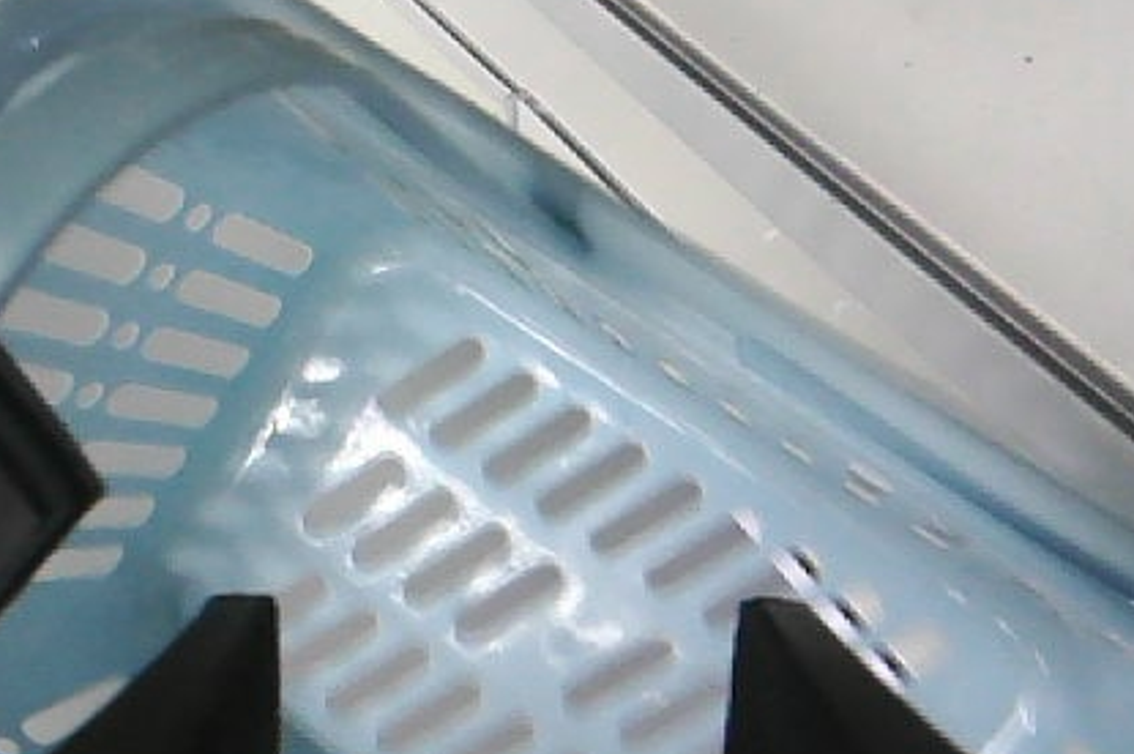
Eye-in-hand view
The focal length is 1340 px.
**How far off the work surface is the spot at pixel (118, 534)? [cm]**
2.3

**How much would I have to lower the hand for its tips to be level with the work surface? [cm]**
17.0

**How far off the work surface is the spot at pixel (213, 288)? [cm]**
6.4

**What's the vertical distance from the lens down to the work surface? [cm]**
27.5

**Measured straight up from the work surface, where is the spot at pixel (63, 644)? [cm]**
2.7

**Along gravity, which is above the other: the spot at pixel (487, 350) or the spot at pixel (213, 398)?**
spot at pixel (213, 398)

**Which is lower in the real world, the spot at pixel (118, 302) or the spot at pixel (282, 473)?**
spot at pixel (282, 473)

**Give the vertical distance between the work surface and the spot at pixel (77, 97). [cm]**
20.7

